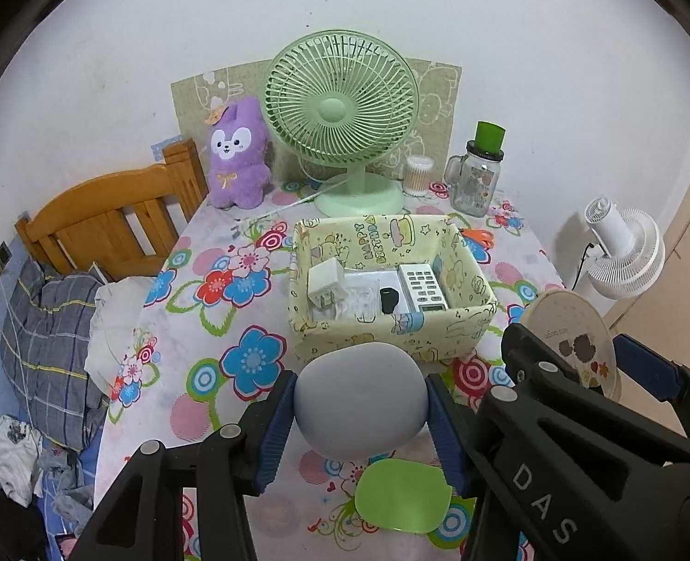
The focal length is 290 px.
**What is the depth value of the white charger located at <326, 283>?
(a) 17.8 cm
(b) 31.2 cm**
b

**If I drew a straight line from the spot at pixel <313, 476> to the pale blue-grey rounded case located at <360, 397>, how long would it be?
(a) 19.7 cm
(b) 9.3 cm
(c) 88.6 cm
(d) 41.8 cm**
a

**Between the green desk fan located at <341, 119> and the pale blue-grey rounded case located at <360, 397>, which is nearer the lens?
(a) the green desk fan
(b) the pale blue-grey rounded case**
b

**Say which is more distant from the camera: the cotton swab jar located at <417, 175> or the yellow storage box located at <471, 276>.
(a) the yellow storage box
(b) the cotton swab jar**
b

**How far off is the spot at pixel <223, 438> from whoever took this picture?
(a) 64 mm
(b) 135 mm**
a

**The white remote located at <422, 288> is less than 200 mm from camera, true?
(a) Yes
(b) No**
b

